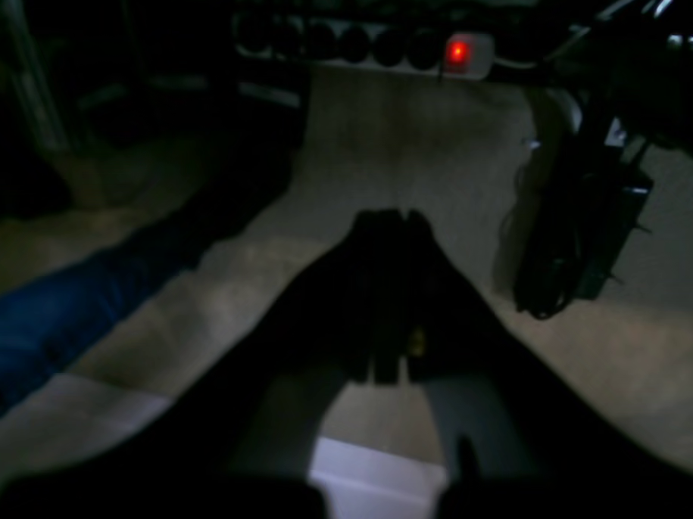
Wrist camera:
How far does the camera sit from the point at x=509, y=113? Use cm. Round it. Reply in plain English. It's about 57 cm away.
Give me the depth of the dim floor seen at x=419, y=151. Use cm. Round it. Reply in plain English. About 63 cm from the camera.
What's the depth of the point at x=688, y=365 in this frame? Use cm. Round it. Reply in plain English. About 64 cm.
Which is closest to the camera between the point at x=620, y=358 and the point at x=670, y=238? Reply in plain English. The point at x=670, y=238.
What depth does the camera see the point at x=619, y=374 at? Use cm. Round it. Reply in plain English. Depth: 69 cm.
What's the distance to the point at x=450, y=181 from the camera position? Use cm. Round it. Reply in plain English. I'd estimate 64 cm.
